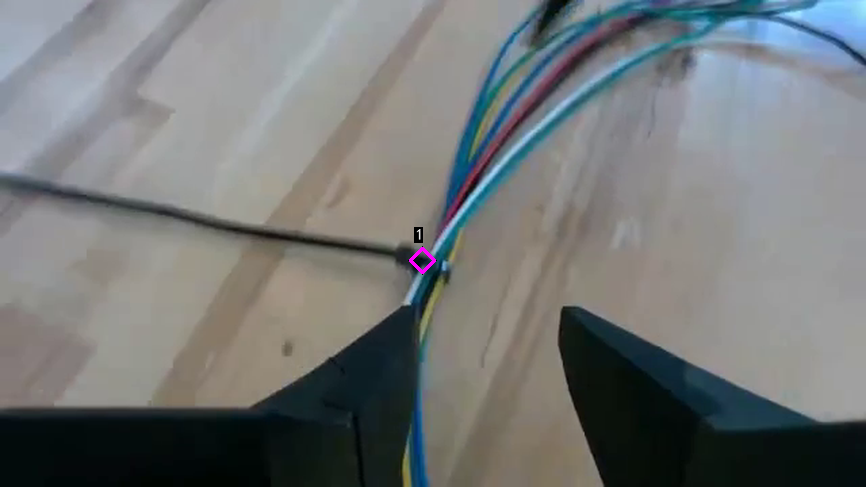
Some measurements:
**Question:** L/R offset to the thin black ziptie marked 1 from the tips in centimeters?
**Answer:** 1.6 cm to the left

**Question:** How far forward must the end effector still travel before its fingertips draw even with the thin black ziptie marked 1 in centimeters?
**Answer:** Roughly 6.9 cm

